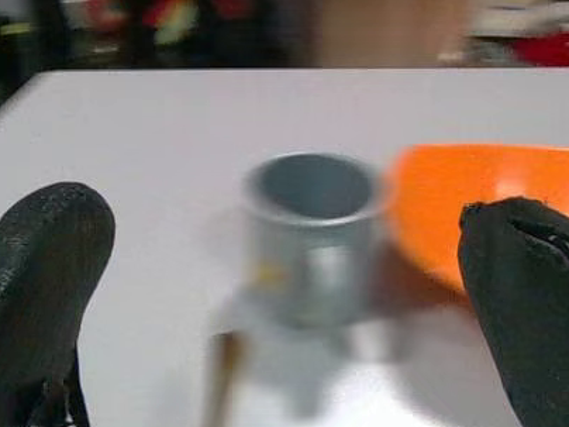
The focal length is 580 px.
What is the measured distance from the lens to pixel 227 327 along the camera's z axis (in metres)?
0.420

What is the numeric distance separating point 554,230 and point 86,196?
0.070 meters

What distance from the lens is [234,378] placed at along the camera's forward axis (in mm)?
385

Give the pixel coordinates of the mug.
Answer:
[316, 231]

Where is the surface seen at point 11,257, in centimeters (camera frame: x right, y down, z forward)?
(-3.4, 0.5, 6.9)

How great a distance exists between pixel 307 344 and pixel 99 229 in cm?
33.0

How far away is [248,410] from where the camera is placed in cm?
36.7

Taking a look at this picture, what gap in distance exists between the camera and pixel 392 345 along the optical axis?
415mm

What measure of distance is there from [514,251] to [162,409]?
31.7 centimetres

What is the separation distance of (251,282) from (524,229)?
379 mm

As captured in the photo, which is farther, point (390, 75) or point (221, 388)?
point (390, 75)

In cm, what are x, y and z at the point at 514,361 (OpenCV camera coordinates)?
(3.3, 2.1, 8.9)

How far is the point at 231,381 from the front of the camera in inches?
15.13

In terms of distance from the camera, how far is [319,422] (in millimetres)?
364

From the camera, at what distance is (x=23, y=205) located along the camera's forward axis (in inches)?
3.24

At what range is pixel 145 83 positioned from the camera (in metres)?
0.838

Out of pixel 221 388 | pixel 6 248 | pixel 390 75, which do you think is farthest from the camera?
pixel 390 75
